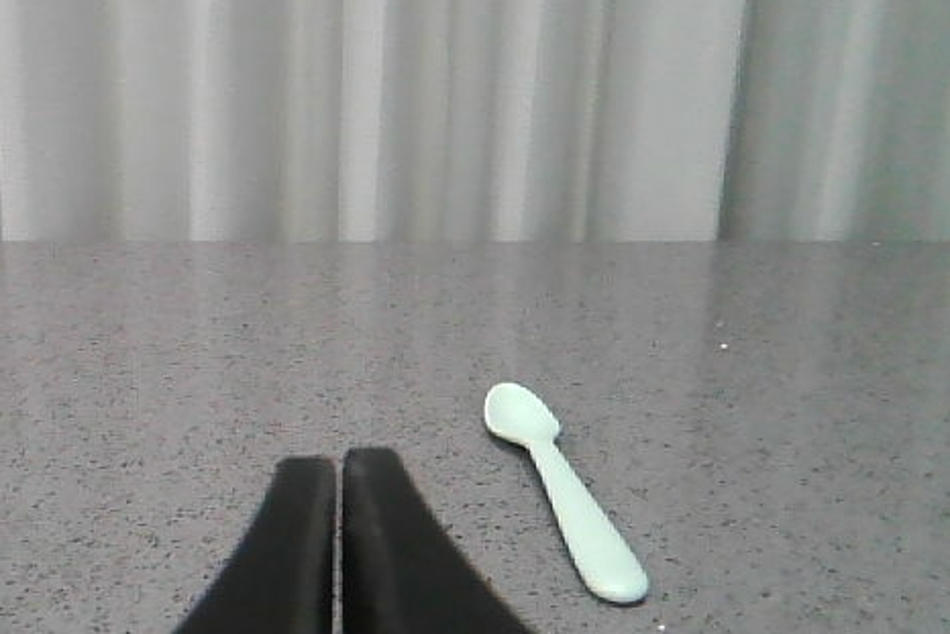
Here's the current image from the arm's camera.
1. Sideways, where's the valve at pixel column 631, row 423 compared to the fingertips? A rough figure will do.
There isn't a valve in this view.
2. Give the pixel coordinates of the spoon.
column 569, row 496
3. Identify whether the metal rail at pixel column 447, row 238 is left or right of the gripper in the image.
I can't find the metal rail in this picture.
